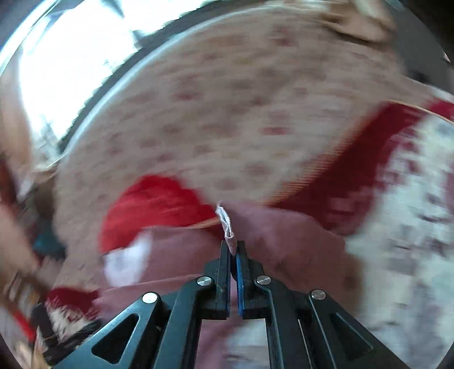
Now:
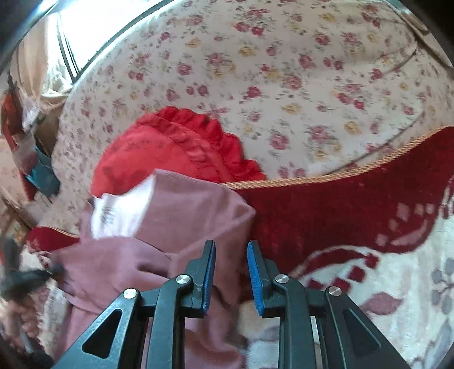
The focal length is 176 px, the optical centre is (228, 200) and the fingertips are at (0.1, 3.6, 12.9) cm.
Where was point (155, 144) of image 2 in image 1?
[146, 204]
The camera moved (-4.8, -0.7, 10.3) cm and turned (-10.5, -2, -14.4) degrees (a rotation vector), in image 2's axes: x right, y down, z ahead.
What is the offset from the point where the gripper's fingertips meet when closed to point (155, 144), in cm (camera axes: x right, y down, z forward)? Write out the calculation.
In image 1: (146, 204)
Lens distortion: too large to triangulate
Depth by eye ≈ 22.9 cm
Right of the camera ≈ -10.4 cm
Down from the camera ≈ -8.1 cm
Offset = (right, down, depth) - fingertips = (-10.4, -8.1, 22.9) - (0.1, 3.6, 12.9) = (-10.5, -11.7, 10.0) cm
Is that point where the fingertips would close? no
